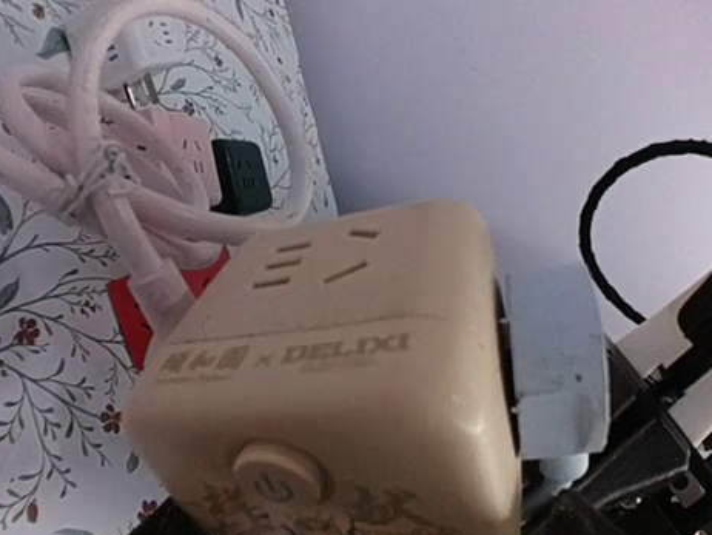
the cream cube-shaped socket at (333,413) distance from viewpoint (inches) = 2.4
real distance pixel (478,393) to the cream cube-shaped socket at (333,413) (inches) = 0.7
pixel (626,94) z-depth (inches) = 24.7
pixel (611,158) camera depth (inches) = 25.6
closer to viewer pixel (51,45) vs pixel (595,361) = pixel (595,361)
